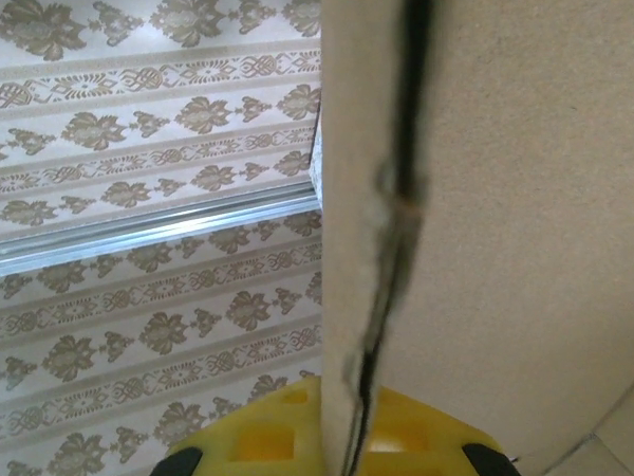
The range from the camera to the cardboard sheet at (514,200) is 0.139 m.
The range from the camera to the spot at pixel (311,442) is 0.066 m.
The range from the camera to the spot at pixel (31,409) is 0.580 m.
